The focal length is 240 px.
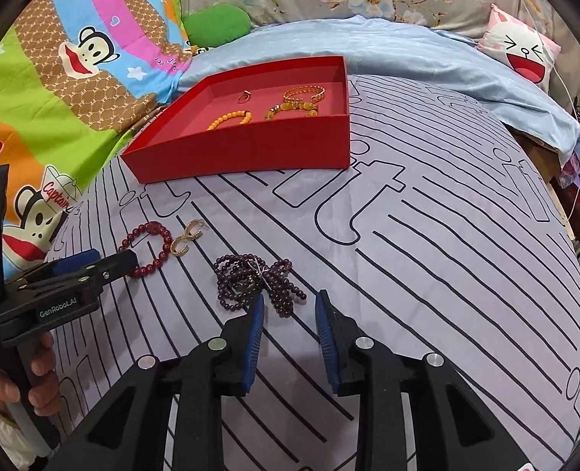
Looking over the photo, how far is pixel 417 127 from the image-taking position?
0.213m

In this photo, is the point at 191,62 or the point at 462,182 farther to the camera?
the point at 191,62

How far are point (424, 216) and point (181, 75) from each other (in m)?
0.658

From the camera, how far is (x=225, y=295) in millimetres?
141

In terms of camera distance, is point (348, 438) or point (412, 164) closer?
point (348, 438)

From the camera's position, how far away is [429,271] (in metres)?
0.125

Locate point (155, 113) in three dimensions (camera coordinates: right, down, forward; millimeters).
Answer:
(-322, -295, 444)

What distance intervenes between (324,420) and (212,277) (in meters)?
0.114

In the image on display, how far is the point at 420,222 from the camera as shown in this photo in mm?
146

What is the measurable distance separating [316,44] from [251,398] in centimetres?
64.8

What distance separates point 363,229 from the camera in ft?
0.500

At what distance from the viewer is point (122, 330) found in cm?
13.8

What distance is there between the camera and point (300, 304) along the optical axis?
132 millimetres

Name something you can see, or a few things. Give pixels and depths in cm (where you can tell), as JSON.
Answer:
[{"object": "dark red bead bracelet", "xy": [149, 248]}, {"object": "bunched purple bead strand", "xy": [256, 282]}, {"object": "red tray", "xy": [249, 153], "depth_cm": 18.8}, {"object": "white face pillow", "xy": [523, 50]}]

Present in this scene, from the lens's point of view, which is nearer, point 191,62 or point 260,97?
point 260,97

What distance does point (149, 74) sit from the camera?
0.449 metres

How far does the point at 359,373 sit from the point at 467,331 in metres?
0.086

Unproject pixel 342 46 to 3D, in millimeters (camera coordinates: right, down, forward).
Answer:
(118, -430, 398)
